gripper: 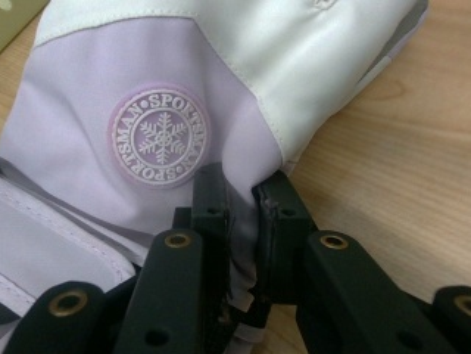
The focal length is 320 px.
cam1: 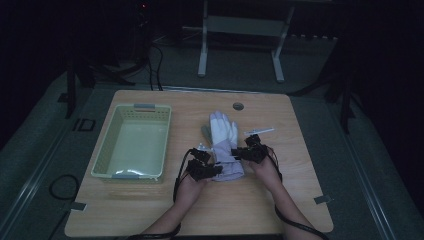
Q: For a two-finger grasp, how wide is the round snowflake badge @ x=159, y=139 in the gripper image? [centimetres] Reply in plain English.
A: Close to 2.7 centimetres.
